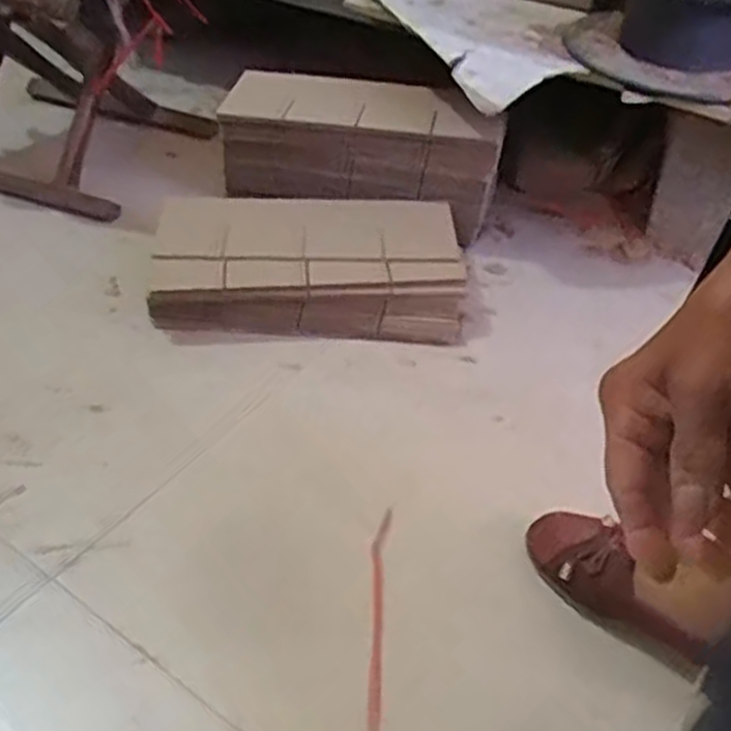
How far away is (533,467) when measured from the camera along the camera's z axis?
83.9 centimetres

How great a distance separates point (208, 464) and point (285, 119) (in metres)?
0.480

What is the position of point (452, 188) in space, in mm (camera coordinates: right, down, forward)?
(109, -221, 1035)

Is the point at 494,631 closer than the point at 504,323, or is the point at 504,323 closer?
the point at 494,631

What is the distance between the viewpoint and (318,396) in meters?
0.846

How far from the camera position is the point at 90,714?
0.605 metres

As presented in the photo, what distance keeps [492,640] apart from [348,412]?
25.9 cm

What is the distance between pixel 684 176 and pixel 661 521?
786 millimetres

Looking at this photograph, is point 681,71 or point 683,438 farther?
point 681,71

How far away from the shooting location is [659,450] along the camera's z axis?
0.367 meters

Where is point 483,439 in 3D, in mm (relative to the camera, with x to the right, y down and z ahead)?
(121, 76, 856)

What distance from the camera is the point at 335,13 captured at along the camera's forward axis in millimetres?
1305

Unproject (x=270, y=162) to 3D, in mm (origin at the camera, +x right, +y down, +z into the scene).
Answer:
(-117, -251, 1014)

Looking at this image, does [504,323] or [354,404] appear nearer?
[354,404]

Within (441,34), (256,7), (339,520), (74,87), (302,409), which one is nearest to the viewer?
(339,520)

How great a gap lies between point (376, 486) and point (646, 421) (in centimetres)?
42.5

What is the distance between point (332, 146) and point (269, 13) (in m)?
0.349

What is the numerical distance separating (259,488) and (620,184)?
2.155ft

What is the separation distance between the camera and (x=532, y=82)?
90.8 centimetres

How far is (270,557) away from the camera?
71.1 cm

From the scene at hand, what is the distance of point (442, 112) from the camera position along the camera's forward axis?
103.3cm

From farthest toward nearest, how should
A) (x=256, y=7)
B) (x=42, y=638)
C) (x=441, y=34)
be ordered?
(x=256, y=7) → (x=441, y=34) → (x=42, y=638)

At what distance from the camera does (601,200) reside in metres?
1.106
